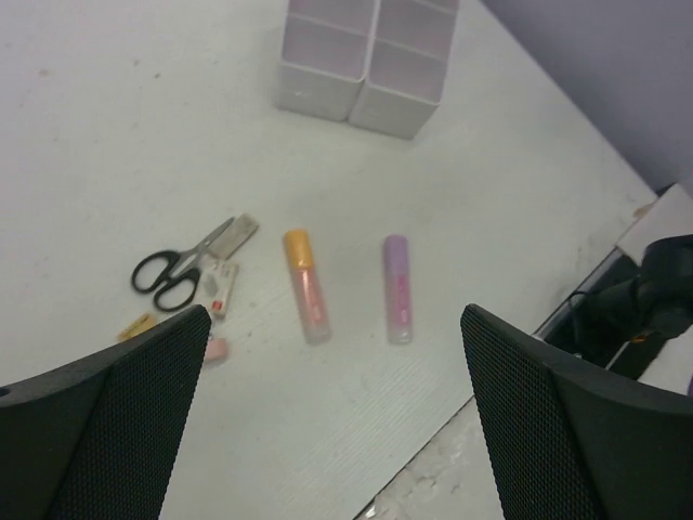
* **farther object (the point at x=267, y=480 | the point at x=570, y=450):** The point at x=267, y=480
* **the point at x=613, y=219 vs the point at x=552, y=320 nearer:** The point at x=552, y=320
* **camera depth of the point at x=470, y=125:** 58 centimetres
